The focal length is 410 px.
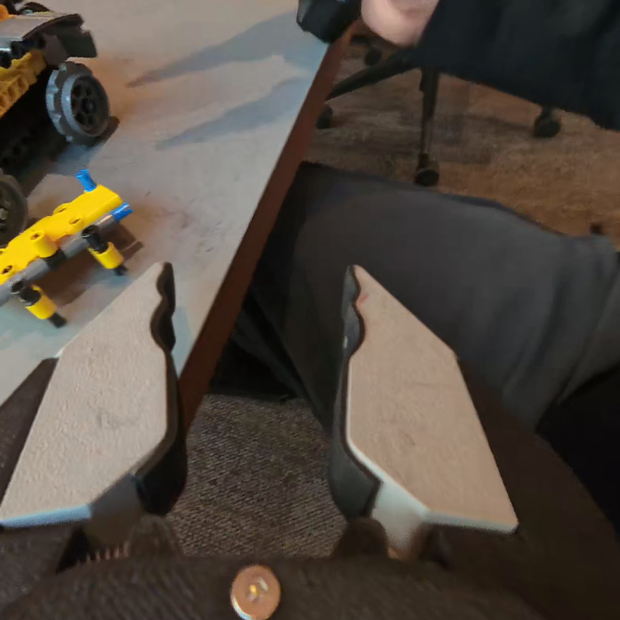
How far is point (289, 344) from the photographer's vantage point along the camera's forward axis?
29.0cm

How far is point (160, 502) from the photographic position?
0.070 metres

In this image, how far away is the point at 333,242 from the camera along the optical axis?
0.286 m

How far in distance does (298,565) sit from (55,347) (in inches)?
5.56

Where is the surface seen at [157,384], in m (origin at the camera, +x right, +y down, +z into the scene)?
(-0.032, 0.015, 0.081)

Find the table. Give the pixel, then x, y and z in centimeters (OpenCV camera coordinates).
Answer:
(195, 38), at (-8.3, -19.1, 27.9)

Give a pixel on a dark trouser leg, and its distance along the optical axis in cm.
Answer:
(487, 293), 27.6 cm

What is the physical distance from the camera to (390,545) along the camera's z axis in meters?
0.070

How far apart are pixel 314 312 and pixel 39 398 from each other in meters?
0.213

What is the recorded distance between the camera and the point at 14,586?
1.95 inches

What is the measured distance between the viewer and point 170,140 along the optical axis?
0.219m

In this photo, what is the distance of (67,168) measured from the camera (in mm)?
208

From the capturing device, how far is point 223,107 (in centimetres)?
23.5

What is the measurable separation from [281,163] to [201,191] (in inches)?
1.81

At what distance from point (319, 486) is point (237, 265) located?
67.5cm

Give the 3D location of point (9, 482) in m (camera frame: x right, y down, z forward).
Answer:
(-0.049, 0.028, 0.060)
